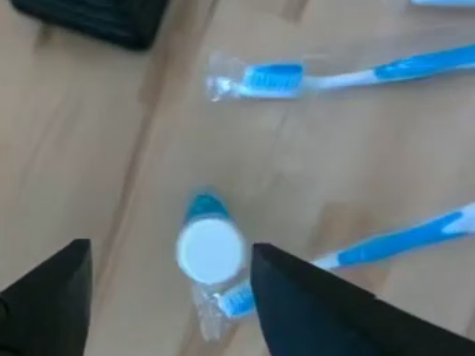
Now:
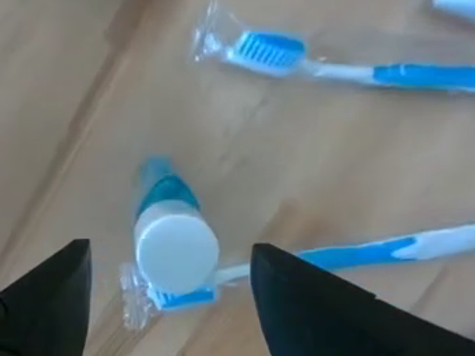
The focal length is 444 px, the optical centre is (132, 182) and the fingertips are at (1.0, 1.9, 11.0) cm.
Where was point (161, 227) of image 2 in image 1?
[193, 234]
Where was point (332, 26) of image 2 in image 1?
[329, 44]
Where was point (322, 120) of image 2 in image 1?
[341, 125]
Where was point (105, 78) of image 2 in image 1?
[146, 133]
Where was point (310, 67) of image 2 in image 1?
[314, 83]
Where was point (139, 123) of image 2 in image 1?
[181, 163]
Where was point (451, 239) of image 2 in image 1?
out of view
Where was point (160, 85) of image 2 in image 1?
[191, 128]
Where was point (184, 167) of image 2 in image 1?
[228, 190]
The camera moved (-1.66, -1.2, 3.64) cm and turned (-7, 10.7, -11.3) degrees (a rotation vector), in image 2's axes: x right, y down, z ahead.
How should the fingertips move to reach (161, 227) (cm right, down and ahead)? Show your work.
In image 1: (193, 234)
Lens distortion: small
Without the rotation = (193, 234) rotated by (7, -10.7, 11.3) degrees = (104, 182)
Disparity in x = 104 - 161 = -57 px
Pixels from centre = 104 - 132 = -28 px
Depth = (focal length × move right - pixels from centre × move ahead) / disparity = (444 × (-1.66) - (-28) × 3.64) / (-57) = (-737.04 - (-101.92)) / (-57) = -635.12 / (-57) = 11.1 cm
Right of the camera = (x - centre x) × depth / focal length = (161 - 132) × 11.1 / 444 = 0.7 cm
Down from the camera = (y - centre y) × depth / focal length = (227 - 182) × 11.1 / 444 = 1.1 cm
Offset = (right, down, depth) - fingertips = (0.7, 1.1, 11.1) - (1.0, 1.9, 11.0) = (-0.3, -0.8, 0.1) cm
Would closing now pinch that exact spot? yes
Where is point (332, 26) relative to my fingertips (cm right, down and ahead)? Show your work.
In image 1: (329, 44)
Lens distortion: small
Without the rotation = (329, 44) rotated by (7, -10.7, 11.3) degrees = (270, 27)
Disparity in x = 270 - 332 = -62 px
Pixels from centre = 270 - 132 = 138 px
Depth = (focal length × move right - pixels from centre × move ahead) / disparity = (444 × (-1.66) - 138 × 3.64) / (-62) = (-737.04 - 502.32) / (-62) = -1239.36 / (-62) = 20.0 cm
Right of the camera = (x - centre x) × depth / focal length = (332 - 132) × 20.0 / 444 = 9.0 cm
Down from the camera = (y - centre y) × depth / focal length = (26 - 182) × 20.0 / 444 = -7.0 cm
Offset = (right, down, depth) - fingertips = (9.0, -7.0, 20.0) - (1.0, 1.9, 11.0) = (8.0, -8.9, 9.0) cm
Would closing now pinch that exact spot? no
